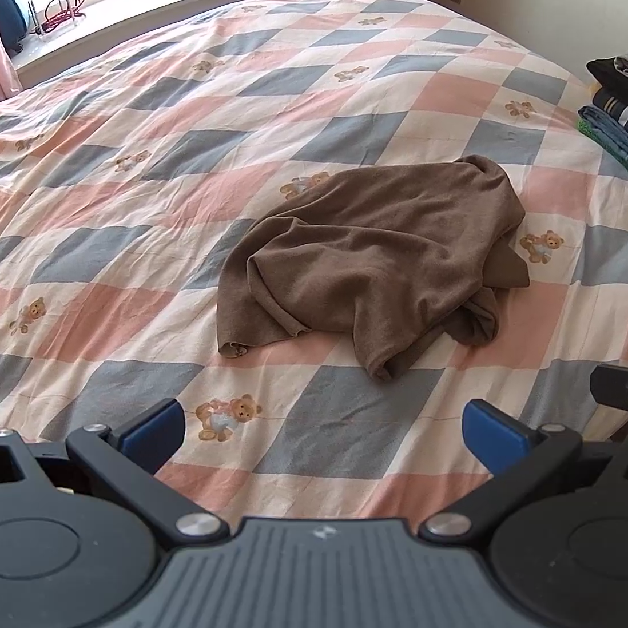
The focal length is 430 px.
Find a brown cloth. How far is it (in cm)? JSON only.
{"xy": [394, 258], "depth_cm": 52.7}
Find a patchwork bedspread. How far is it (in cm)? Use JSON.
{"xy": [54, 234], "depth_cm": 62.0}
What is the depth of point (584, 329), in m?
0.481
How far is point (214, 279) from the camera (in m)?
0.564
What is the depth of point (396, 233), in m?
0.534
